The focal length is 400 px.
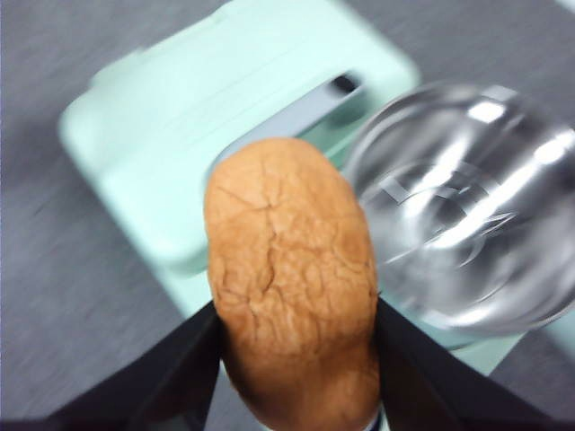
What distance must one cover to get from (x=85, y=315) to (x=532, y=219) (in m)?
0.344

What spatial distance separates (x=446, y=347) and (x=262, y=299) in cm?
22.8

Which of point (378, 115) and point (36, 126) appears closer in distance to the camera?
point (378, 115)

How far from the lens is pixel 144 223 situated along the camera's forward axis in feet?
0.917

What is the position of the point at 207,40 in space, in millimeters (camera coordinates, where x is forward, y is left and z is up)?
(351, 75, 150)

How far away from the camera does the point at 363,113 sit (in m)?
0.310

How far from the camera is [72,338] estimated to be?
32.7cm

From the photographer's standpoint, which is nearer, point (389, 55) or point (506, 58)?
point (389, 55)

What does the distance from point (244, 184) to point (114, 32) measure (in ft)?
1.452

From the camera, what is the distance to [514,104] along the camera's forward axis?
0.861 ft

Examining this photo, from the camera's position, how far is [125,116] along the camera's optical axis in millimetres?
314

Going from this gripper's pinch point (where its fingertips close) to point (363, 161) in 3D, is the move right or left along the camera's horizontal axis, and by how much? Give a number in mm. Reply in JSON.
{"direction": "right", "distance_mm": 42}

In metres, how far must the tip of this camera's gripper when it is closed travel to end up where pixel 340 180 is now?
0.042

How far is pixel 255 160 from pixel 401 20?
46.3cm

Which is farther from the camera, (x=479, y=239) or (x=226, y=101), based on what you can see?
(x=226, y=101)

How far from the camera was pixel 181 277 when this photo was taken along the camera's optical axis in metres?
0.294

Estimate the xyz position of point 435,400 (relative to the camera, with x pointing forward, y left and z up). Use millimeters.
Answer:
(73, -25, -34)

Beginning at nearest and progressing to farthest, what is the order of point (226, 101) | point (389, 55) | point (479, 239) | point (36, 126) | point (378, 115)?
1. point (378, 115)
2. point (479, 239)
3. point (226, 101)
4. point (389, 55)
5. point (36, 126)

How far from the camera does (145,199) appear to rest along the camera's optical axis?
285 millimetres

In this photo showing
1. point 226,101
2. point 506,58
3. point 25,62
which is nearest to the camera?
point 226,101

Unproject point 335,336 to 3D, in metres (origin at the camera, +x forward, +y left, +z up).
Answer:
(0.100, -0.010, -0.030)

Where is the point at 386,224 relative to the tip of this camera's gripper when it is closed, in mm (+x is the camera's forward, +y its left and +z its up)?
(161, -64, 23)

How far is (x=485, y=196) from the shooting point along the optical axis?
0.286m

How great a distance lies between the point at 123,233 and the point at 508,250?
310mm

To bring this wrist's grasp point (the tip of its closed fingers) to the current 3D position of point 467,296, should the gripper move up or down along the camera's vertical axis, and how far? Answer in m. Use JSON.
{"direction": "down", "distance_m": 0.021}

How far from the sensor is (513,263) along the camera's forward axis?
0.857ft

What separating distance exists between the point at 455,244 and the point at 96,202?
1.020 ft
